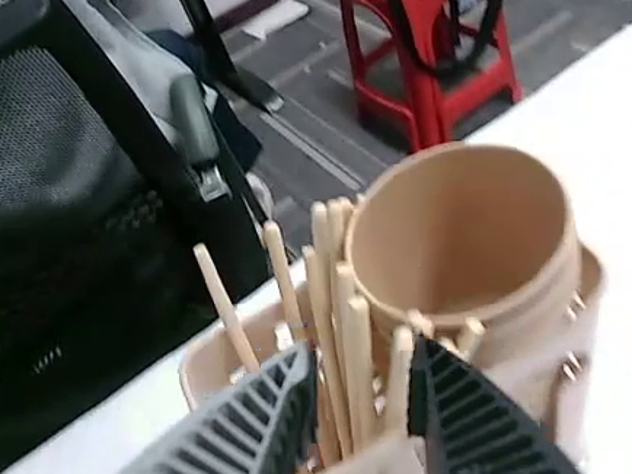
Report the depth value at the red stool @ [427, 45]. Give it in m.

about 1.414 m

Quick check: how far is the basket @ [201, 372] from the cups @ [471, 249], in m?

about 0.115 m

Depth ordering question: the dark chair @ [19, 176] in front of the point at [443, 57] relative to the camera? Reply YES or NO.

YES

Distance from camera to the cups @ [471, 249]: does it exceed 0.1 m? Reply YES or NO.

YES

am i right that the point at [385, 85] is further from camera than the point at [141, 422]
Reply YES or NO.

YES

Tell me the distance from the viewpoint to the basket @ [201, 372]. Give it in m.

about 0.252 m

